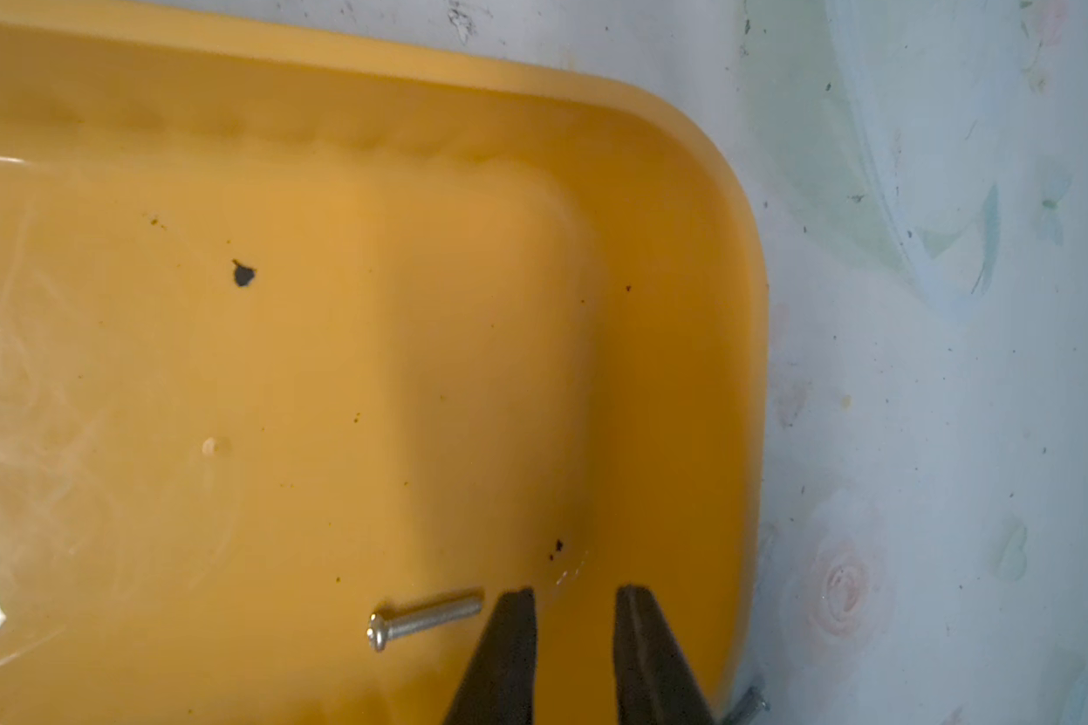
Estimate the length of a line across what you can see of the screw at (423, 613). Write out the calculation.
Actual span ≈ 3.4 cm
Opposite edges: (367, 635), (478, 593)
Span in the image = sqrt((478 - 367)^2 + (635 - 593)^2) = 119 px
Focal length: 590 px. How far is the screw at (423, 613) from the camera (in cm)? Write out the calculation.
Distance from the camera = focal length * actual span / span in the image = 590 * 3.4 / 119 = 16.9 cm
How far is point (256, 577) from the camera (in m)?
0.157
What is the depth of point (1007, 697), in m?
0.375
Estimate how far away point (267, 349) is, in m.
0.153
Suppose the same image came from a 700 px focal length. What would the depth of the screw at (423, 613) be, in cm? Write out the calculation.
Distance from the camera = focal length * actual span / span in the image = 700 * 3.4 / 119 = 20.0 cm
